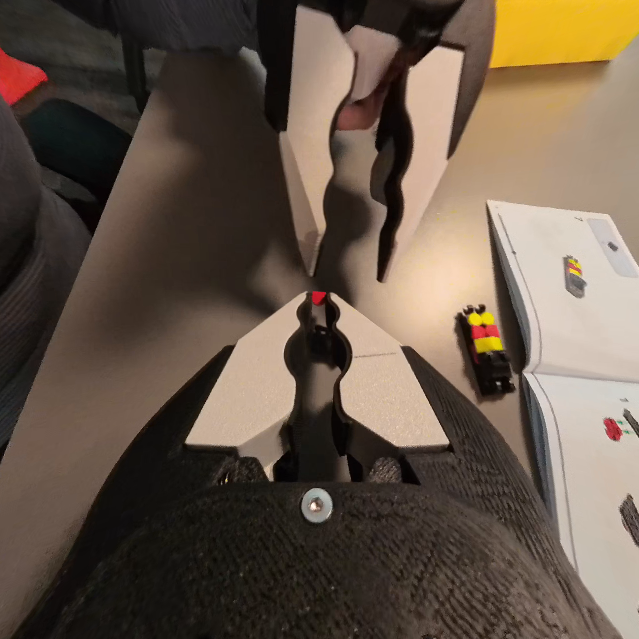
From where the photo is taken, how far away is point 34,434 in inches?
5.16

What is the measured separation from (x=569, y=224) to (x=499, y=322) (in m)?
0.110

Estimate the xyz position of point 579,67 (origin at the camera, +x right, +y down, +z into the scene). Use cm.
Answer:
(27.6, -26.8, 28.5)

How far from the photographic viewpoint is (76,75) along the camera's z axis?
118.5 cm

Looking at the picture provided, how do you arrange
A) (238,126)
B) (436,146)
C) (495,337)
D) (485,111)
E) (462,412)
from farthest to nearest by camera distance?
(485,111), (238,126), (495,337), (436,146), (462,412)

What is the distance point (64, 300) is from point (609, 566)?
15.54 inches

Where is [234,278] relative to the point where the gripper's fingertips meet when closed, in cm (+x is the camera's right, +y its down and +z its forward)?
(-5.3, -1.2, 1.6)

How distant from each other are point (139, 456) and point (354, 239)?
16.6 centimetres

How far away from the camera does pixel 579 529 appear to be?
0.133 m

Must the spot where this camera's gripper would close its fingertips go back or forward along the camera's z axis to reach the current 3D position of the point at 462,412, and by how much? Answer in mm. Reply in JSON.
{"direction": "back", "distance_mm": 81}

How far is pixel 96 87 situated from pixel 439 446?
1825 millimetres

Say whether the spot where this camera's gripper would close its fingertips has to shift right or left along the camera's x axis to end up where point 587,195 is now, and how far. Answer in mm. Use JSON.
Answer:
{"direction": "right", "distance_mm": 221}

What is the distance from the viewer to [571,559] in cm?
13.0

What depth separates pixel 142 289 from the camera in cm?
16.1

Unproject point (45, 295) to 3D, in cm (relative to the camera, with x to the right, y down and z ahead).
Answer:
(-21.3, -1.8, 20.8)

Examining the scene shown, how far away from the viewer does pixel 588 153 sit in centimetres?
23.9

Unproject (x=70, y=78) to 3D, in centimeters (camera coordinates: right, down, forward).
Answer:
(-109.3, -105.8, 117.4)

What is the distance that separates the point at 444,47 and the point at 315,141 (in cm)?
6.7

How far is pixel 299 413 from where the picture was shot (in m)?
0.144

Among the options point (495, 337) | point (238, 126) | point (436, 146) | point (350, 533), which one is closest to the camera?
point (350, 533)

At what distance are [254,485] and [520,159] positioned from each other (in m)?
0.305

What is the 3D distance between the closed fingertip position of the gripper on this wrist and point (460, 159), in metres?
0.180

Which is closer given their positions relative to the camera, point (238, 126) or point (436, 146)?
point (436, 146)

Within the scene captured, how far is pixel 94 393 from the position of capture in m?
0.140

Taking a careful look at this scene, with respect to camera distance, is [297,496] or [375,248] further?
[375,248]

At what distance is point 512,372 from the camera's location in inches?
6.43

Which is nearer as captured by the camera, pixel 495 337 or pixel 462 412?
pixel 462 412
